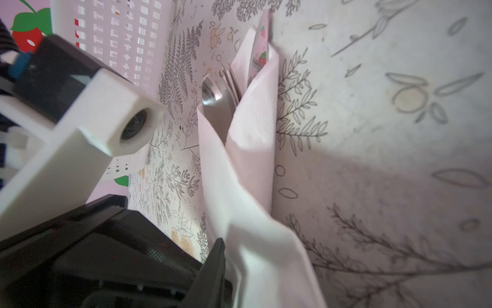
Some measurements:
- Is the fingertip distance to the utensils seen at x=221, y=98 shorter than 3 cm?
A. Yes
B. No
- B.
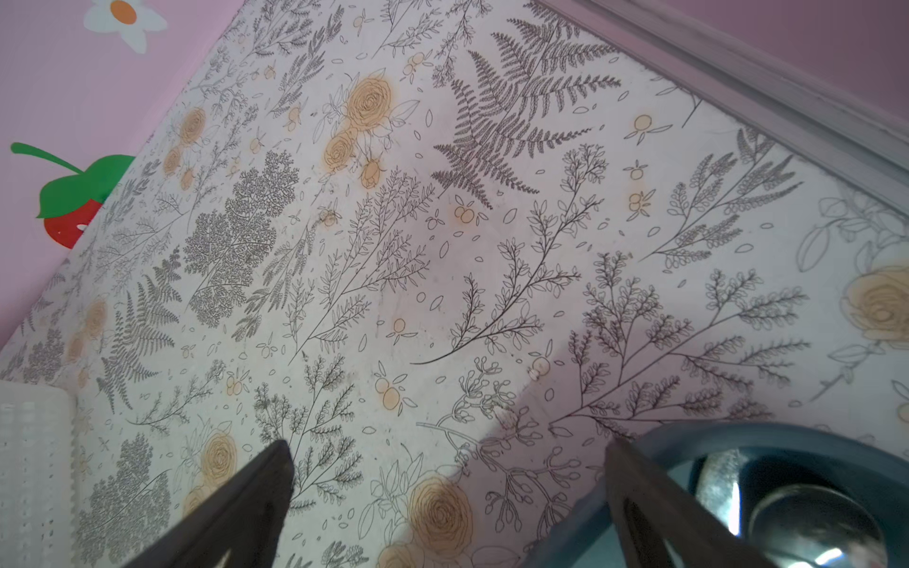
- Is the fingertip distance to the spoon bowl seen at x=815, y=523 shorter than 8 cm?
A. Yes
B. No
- B.
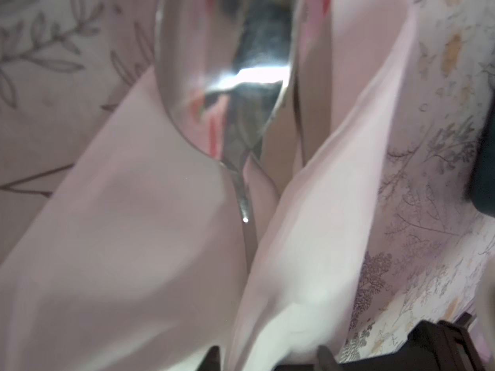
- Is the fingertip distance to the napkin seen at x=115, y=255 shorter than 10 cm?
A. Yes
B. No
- A.
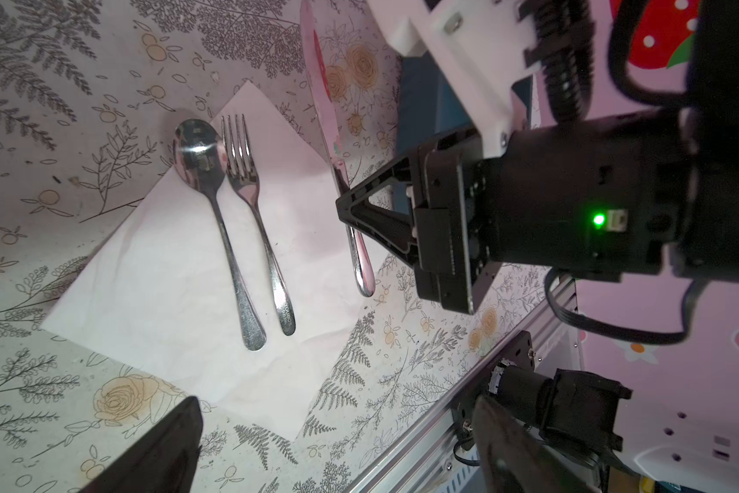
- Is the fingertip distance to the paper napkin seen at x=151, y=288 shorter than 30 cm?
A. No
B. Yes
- B.
